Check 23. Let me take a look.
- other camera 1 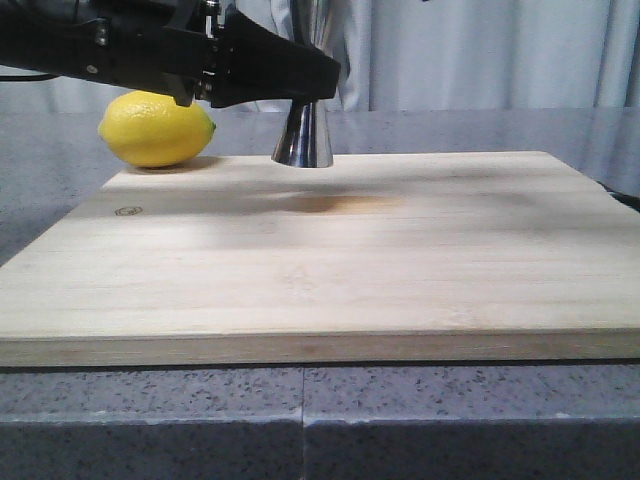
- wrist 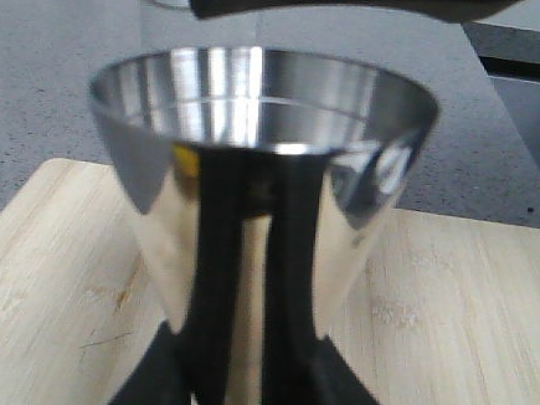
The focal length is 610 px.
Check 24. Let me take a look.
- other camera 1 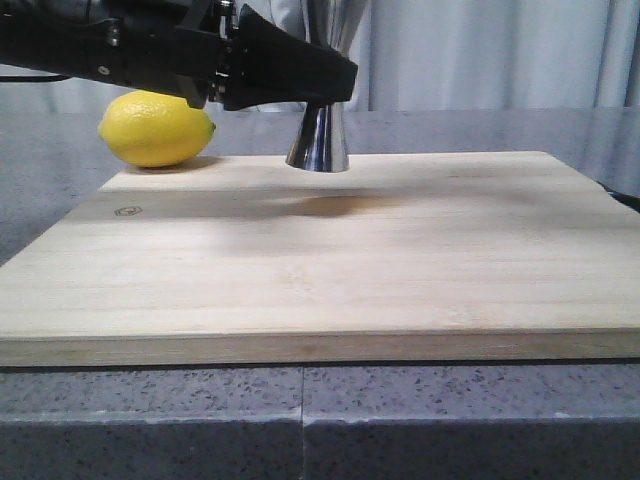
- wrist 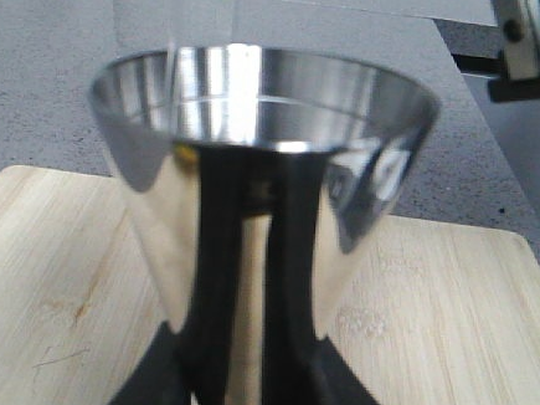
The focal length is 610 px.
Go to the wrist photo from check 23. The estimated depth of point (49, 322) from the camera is 240 mm.
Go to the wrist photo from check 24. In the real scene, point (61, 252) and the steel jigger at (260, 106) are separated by 182 mm, point to point.
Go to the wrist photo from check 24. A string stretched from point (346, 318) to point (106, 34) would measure 413 mm.
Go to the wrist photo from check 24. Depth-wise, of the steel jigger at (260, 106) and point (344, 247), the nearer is point (344, 247).
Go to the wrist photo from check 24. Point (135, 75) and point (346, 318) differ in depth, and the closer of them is point (135, 75).
